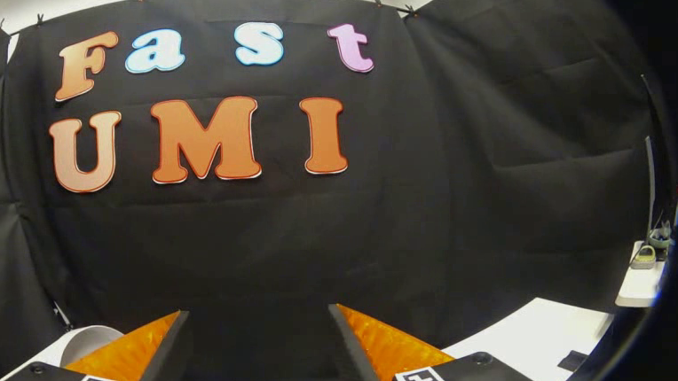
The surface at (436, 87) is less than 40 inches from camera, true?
No.

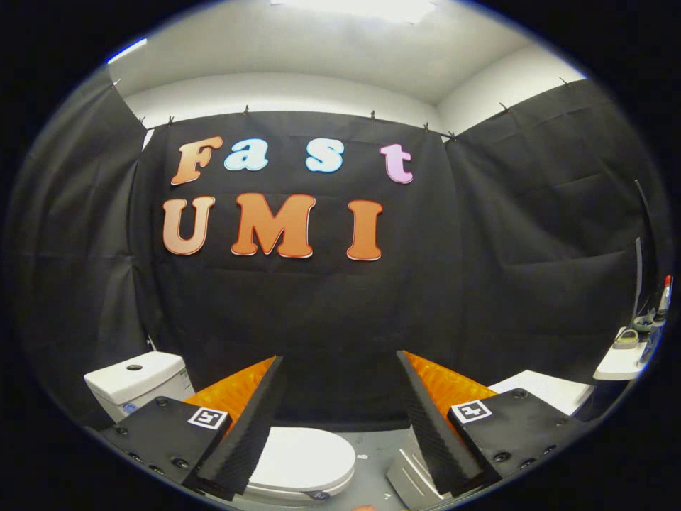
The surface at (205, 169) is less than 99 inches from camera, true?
Yes.

